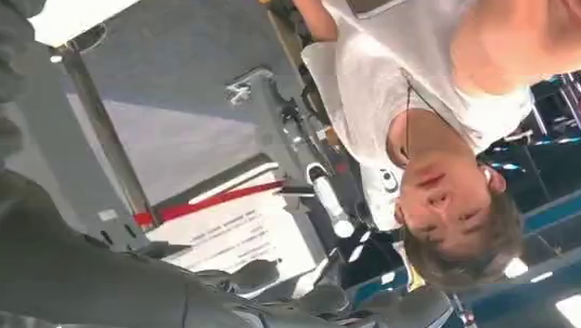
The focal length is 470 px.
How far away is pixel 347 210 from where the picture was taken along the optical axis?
221.9 centimetres

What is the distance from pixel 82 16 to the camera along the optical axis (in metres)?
0.600

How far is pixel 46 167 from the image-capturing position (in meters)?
1.332

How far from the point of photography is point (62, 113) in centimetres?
149.3
